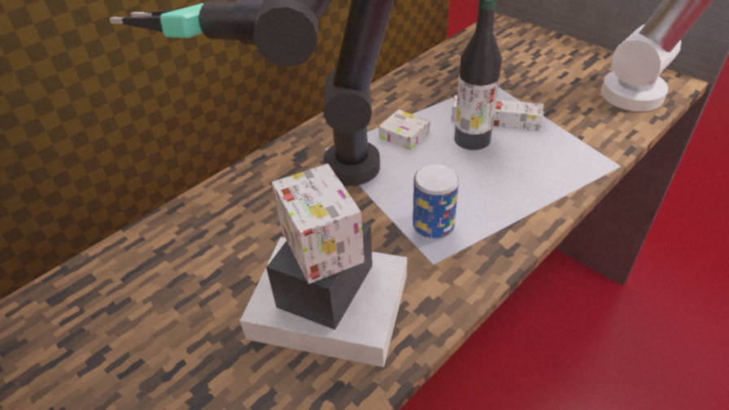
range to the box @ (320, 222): 66.6 centimetres.
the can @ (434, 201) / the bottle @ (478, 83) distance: 27.2 centimetres.
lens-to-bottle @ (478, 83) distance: 102.2 centimetres.
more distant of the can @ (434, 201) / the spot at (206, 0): The spot at (206, 0).
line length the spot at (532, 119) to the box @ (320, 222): 65.8 centimetres.
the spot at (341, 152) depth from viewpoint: 104.0 centimetres.
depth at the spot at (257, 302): 81.6 centimetres.
